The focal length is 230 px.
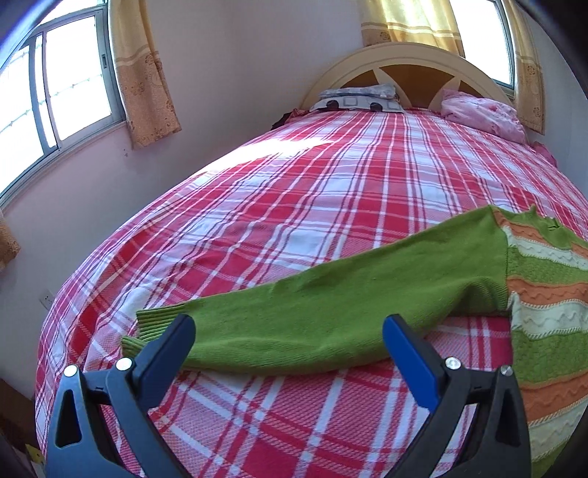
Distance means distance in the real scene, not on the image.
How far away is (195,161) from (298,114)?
2.823ft

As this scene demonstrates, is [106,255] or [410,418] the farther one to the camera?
[106,255]

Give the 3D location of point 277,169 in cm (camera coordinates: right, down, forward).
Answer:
(-2.1, -17.6, 46.4)

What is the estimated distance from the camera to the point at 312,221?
0.959ft

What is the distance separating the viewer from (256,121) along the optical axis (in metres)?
1.781

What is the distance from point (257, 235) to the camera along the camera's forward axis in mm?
289

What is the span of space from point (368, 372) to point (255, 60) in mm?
2208

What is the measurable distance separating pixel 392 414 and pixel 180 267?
0.888 ft

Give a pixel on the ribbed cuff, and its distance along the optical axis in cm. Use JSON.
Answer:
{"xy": [154, 327], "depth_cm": 19.2}

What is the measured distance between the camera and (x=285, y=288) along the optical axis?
20.7 centimetres

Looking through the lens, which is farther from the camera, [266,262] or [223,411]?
[266,262]

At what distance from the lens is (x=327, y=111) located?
3.844 ft

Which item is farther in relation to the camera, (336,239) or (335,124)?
(335,124)

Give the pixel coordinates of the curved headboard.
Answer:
(404, 59)

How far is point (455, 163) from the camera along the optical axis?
38.8 centimetres

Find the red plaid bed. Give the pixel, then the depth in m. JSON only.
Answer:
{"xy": [294, 205], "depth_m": 0.333}

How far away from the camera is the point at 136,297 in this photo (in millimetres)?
233

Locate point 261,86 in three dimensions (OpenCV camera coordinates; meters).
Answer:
(-0.222, -1.442, 1.579)

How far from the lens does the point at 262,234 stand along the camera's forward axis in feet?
0.944

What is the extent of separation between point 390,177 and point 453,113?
1099 millimetres

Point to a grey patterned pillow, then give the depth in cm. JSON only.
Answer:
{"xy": [360, 97], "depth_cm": 109.6}
